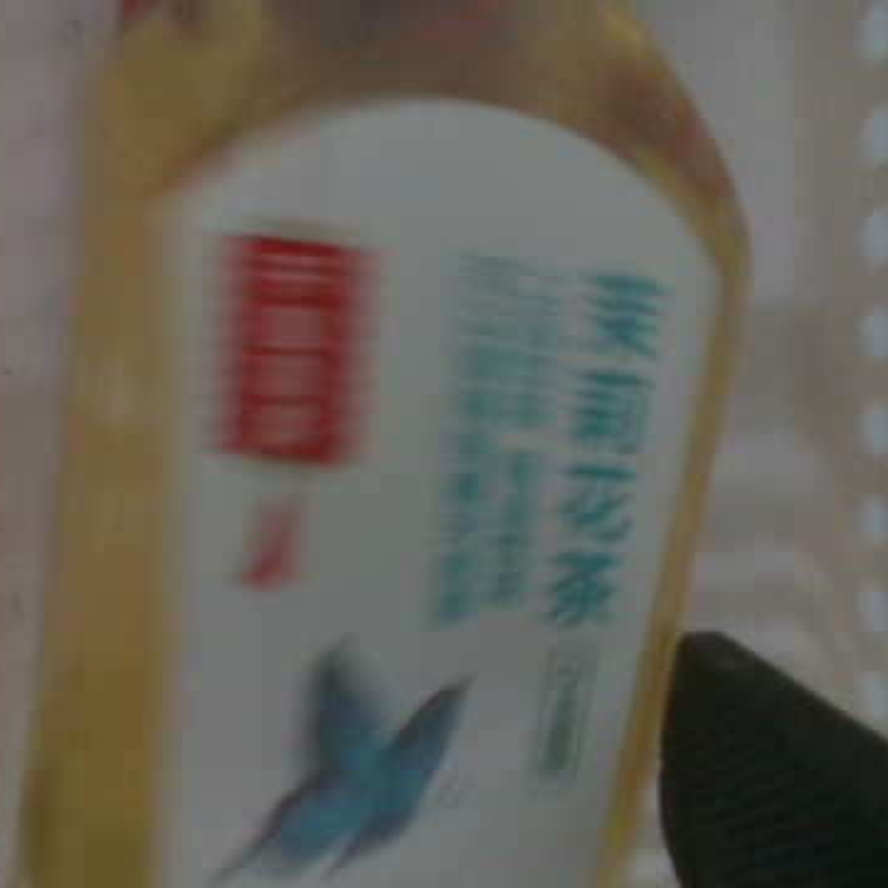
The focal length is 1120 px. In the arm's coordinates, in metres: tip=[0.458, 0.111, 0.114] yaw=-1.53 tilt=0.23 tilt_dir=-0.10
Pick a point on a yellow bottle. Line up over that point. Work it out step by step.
Yellow bottle: pixel (393, 469)
Where the gripper would land: (317, 728)
Gap right in the picture ≈ 0.009 m
Gap up in the picture ≈ 0.028 m
Picture right, in the arm's axes = (cos(yaw), sin(yaw)) = (cos(-1.53), sin(-1.53)) = (0.041, -0.999)
Picture up, in the arm's axes = (-sin(yaw), cos(yaw)) = (0.999, 0.041)
Move = gap right * picture right + gap up * picture up = 0.009 * (0.041, -0.999) + 0.028 * (0.999, 0.041) = (0.028, -0.008) m
Goal = tip + move = (0.458, 0.111) + (0.028, -0.008) = (0.486, 0.103) m
Length of the move = sqrt(0.028^2 + (-0.008)^2) = 0.029 m
Already lined up (within 0.02 m)? 0.029 >= 0.02, so no
